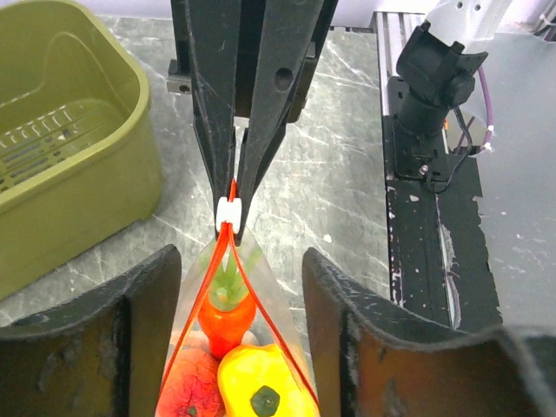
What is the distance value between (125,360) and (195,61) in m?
0.12

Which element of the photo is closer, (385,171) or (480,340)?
(480,340)

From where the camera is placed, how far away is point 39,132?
0.51 meters

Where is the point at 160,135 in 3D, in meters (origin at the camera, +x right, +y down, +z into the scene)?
(-0.173, -0.107, 0.539)

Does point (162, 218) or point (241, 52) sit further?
point (162, 218)

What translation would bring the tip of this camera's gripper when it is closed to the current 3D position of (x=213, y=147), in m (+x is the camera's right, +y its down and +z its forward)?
(-0.013, -0.045, 0.015)

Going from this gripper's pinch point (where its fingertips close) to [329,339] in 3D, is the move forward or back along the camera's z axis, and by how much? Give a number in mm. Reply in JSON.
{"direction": "back", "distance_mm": 65}

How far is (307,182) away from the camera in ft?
1.65

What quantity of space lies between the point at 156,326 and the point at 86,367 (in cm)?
4.2

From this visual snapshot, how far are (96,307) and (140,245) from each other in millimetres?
386

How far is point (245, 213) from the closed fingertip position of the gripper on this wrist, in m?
0.03

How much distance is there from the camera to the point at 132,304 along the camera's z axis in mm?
86

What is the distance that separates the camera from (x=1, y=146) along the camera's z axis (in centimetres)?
49.1

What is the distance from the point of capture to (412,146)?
527 millimetres

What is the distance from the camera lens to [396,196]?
0.49 metres

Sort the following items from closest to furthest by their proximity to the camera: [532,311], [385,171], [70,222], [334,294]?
[334,294], [70,222], [532,311], [385,171]

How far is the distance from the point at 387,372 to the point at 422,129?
52.2cm

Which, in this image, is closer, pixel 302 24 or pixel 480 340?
pixel 480 340

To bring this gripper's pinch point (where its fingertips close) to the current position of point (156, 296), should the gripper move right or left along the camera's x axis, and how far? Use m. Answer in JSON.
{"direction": "left", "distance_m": 0.019}

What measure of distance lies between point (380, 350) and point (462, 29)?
444 mm

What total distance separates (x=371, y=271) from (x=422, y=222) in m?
0.10

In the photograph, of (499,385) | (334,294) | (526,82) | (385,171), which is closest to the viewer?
(499,385)

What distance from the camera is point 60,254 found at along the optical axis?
39.2 centimetres

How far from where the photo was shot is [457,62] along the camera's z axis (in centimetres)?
41.7

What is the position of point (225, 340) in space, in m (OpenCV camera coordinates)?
(-0.040, 0.101, 0.282)

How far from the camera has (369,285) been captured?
1.414 feet

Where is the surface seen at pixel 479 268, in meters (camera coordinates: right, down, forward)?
(0.230, 0.068, 0.442)
